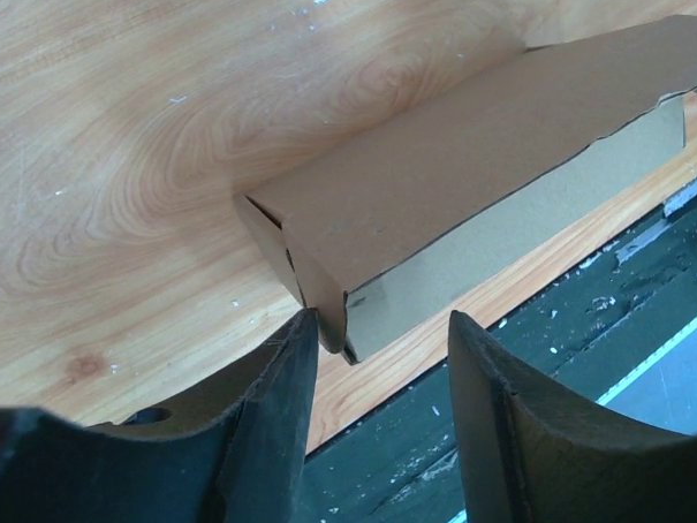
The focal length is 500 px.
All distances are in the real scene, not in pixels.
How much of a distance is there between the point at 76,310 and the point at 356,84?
16.4 cm

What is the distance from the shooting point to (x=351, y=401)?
0.294m

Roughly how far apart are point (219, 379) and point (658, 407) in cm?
44.6

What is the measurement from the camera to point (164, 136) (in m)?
0.219

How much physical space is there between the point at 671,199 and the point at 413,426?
254 millimetres

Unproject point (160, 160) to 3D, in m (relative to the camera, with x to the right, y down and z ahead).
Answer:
(-0.081, -0.044, 0.221)

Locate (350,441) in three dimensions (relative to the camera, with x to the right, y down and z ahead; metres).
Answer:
(0.002, 0.108, 0.299)

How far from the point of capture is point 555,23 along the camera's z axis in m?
0.275

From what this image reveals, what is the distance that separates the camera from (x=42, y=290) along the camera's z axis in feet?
0.716

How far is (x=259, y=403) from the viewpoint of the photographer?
0.267ft

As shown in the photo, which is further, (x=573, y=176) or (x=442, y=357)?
(x=442, y=357)

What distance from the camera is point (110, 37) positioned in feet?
0.663

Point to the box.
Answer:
(467,175)

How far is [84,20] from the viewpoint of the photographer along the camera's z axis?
0.648ft

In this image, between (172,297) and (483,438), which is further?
(172,297)

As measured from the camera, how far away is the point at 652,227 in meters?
0.353

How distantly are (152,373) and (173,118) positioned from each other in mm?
120

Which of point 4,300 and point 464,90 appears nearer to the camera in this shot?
point 4,300
